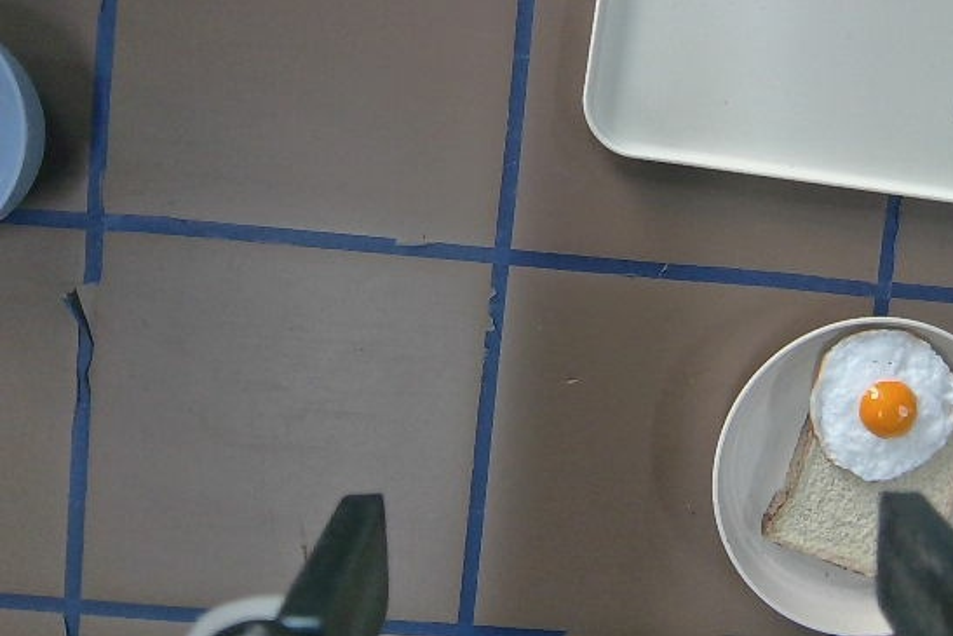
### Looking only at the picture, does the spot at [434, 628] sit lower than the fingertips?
yes

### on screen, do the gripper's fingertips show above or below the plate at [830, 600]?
above

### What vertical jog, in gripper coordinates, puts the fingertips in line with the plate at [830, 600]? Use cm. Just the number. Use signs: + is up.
-21.7

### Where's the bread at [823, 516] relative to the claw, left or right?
right

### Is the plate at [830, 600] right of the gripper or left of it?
right

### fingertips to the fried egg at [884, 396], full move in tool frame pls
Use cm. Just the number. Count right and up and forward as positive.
(17.6, -8.0, 31.2)

